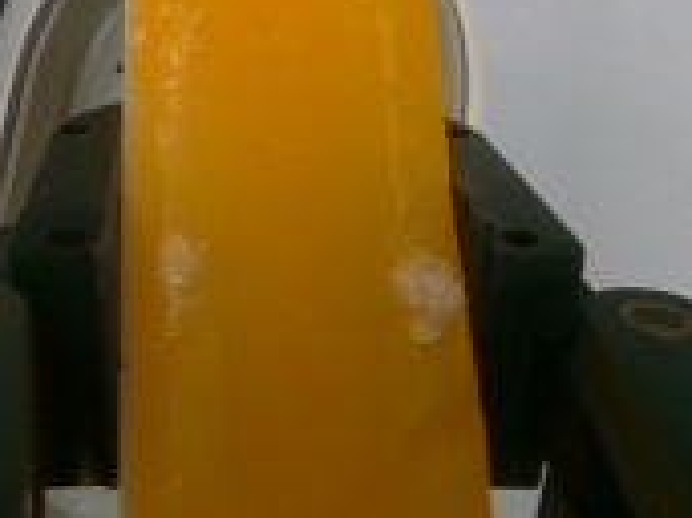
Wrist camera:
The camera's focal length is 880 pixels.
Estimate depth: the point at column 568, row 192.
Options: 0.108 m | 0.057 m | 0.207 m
0.207 m

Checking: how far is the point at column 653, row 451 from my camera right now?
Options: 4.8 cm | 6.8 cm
6.8 cm

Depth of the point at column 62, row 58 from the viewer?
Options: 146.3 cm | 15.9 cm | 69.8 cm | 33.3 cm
15.9 cm

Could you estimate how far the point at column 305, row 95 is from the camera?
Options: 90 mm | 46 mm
90 mm

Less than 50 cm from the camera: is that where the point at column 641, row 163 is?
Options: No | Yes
Yes

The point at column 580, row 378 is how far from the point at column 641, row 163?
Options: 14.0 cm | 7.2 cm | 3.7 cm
14.0 cm

